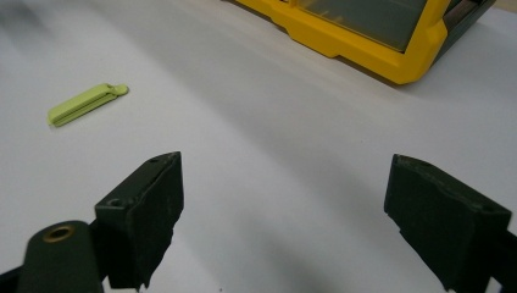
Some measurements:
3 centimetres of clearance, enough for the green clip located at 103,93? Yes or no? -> yes
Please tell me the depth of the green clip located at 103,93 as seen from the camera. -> 22.8 centimetres
